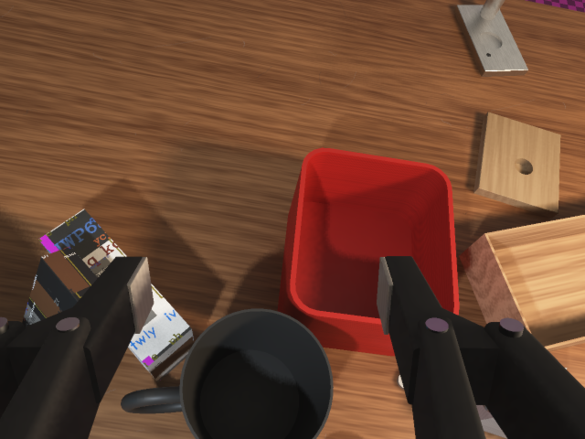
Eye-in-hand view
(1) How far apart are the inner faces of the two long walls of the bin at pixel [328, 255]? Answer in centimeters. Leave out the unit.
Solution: 11.2
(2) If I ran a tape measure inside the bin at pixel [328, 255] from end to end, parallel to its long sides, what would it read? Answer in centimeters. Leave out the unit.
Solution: 12.8
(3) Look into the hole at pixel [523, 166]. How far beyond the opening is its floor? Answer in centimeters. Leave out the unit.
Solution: 1.0
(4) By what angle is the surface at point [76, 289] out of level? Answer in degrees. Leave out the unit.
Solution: 30
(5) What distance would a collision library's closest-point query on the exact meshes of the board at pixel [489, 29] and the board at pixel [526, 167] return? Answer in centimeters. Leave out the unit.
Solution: 6.0
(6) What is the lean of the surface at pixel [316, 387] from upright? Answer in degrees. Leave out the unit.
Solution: 4
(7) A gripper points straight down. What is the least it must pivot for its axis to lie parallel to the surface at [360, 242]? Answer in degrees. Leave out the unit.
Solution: 90
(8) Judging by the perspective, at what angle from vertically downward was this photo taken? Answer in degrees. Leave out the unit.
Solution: 28
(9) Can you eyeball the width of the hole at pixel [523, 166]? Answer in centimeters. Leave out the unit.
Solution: 2.0
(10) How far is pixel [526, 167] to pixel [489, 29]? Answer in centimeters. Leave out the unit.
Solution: 19.1
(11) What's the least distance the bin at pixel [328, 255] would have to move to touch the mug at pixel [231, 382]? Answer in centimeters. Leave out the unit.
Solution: 1.0
